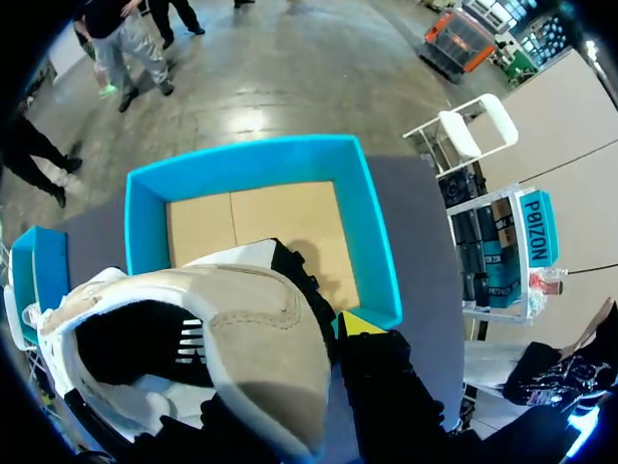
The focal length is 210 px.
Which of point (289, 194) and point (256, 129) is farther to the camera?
point (256, 129)

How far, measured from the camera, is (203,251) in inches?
14.24

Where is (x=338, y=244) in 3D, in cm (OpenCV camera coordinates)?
(5.8, 2.5, 41.4)

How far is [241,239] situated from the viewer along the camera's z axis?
0.380 meters

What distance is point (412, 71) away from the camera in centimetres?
184.5

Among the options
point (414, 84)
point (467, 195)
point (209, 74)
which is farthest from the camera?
point (414, 84)

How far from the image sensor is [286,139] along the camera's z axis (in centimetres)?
28.4

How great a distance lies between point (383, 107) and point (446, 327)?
70.92 inches

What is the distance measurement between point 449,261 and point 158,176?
666mm

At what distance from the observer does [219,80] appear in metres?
1.314

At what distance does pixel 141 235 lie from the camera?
10.07 inches

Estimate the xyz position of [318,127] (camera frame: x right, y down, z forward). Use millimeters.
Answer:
(59, -753, 1386)

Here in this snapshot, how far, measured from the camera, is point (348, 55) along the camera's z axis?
5.426 ft

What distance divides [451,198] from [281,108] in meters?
1.419

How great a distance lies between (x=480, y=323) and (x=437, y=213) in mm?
1905

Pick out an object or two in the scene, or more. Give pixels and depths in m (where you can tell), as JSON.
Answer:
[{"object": "box", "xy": [366, 239], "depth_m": 0.335}, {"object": "shoe", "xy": [230, 339]}]

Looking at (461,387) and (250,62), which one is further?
(250,62)

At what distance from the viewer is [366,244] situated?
337 millimetres
